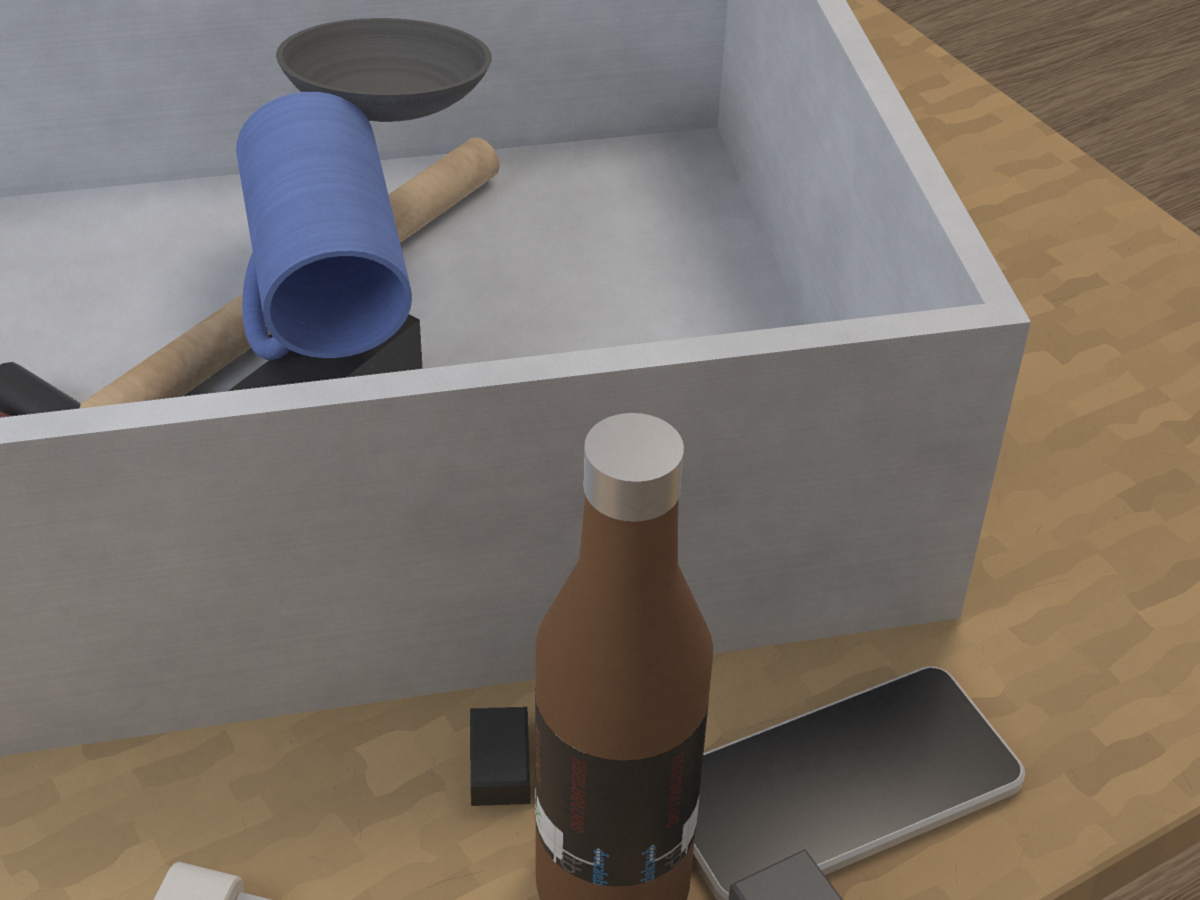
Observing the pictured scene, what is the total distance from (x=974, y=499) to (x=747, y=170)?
12.91 inches

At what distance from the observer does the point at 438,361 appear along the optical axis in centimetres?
93.4

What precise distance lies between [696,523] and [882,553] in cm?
8.9

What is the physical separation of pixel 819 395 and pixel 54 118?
50.1 centimetres

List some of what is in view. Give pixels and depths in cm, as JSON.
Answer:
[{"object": "mug", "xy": [312, 217], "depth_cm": 80.2}, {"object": "bowl", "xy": [386, 65], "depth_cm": 94.2}]

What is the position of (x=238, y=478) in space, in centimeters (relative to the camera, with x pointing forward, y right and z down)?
(67.7, -13.2, 1.0)

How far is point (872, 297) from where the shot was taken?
0.845 metres

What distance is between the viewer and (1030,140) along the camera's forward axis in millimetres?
1093

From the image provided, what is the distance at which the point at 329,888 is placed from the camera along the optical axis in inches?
28.12

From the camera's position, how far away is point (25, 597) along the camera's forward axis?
69.7 cm

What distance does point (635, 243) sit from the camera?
1.007 m

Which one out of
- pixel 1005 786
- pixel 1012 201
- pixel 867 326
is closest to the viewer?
pixel 867 326

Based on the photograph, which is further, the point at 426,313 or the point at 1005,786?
the point at 426,313

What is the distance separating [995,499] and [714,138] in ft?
1.030

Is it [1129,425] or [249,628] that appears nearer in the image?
[249,628]

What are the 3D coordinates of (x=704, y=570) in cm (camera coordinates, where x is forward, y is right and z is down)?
(76.5, 4.3, 5.0)

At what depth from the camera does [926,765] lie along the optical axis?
0.753 meters

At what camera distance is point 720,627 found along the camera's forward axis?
2.599 feet
